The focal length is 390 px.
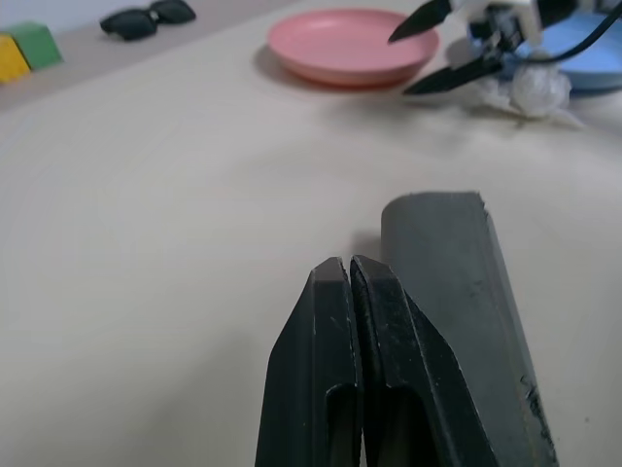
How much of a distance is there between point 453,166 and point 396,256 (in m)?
0.126

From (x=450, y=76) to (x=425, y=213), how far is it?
19.1cm

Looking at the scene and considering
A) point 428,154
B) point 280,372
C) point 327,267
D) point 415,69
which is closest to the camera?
point 280,372

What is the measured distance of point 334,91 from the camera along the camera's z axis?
0.365 meters

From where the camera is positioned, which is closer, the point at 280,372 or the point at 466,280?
the point at 280,372

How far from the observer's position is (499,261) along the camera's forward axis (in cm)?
17.3

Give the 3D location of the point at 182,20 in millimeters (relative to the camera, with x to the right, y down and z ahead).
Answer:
(-188, -311, 550)

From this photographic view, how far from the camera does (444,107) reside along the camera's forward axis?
0.335m

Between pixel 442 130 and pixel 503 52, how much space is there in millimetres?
81

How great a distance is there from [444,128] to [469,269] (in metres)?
0.180

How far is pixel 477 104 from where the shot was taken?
1.101ft

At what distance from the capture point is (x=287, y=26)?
46.6 cm

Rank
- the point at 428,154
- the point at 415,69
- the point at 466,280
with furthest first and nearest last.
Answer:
the point at 415,69 > the point at 428,154 > the point at 466,280

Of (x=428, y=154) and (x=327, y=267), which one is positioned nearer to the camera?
(x=327, y=267)

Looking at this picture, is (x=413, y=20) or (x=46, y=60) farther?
(x=46, y=60)

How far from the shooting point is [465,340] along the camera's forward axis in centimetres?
13.9

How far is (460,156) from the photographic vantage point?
284 mm

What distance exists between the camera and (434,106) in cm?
33.6

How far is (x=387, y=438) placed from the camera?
0.062 metres

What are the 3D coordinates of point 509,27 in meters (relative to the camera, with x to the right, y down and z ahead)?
(0.151, -0.159, 0.289)

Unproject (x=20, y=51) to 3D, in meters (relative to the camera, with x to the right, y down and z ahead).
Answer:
(-0.328, -0.208, 0.427)

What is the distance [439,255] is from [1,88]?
1.630 feet

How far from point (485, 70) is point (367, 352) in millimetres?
329
